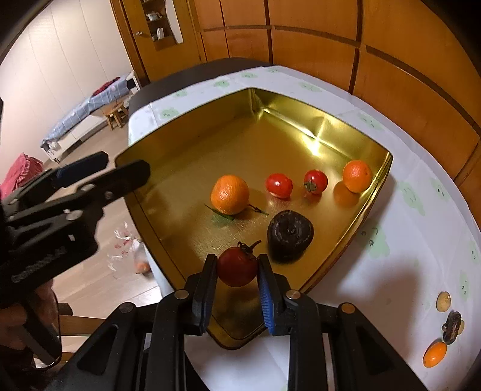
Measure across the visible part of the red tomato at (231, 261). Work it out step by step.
True span ≈ 2.5 cm
Endpoints: (217, 260), (257, 265)
Span in pixels = √((257 − 217)² + (265 − 260)²) = 40 px
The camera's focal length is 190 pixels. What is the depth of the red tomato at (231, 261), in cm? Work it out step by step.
Depth = focal length × true span ÷ span in pixels = 190 × 2.5 ÷ 40 = 11.9 cm
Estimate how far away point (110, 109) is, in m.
1.345
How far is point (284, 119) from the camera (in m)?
0.286
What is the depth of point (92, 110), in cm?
132.8
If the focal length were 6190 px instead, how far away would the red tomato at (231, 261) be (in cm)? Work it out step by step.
Depth = focal length × true span ÷ span in pixels = 6190 × 2.5 ÷ 40 = 386.9 cm
